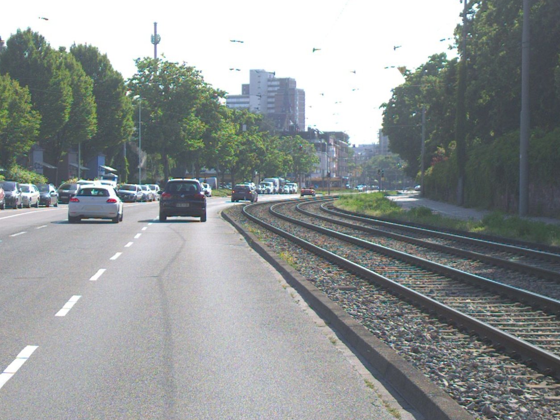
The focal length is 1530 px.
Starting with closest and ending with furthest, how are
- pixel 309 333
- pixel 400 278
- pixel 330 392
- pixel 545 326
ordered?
pixel 330 392 → pixel 309 333 → pixel 545 326 → pixel 400 278

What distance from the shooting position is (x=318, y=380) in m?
12.0

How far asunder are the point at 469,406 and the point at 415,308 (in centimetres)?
930

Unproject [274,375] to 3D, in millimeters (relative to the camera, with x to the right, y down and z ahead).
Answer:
(-47, 1324, 12347)

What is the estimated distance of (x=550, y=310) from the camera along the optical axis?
19.4 meters

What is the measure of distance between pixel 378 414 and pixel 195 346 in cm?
422

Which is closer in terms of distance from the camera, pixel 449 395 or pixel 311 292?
pixel 449 395

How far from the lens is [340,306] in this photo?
17.9 m

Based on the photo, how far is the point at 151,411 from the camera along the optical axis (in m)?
10.3

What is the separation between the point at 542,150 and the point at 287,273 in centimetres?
3538

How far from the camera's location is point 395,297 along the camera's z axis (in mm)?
21004

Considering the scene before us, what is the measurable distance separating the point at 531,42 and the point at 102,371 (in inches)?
2143

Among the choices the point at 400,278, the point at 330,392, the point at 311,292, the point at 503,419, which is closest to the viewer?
the point at 503,419

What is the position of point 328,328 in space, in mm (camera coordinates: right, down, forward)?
(514, 1252, 16349)

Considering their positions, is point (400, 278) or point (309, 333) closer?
point (309, 333)

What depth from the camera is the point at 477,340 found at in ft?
50.7

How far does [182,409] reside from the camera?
10304 mm

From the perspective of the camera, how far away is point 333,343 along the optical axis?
14911mm

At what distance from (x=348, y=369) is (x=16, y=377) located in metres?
2.80

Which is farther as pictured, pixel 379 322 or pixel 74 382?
pixel 379 322

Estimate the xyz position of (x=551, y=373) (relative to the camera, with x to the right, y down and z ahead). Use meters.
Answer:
(2.26, 1.36, 12.89)

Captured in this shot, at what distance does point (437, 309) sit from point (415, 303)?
106cm

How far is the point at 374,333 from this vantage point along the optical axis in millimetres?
14593
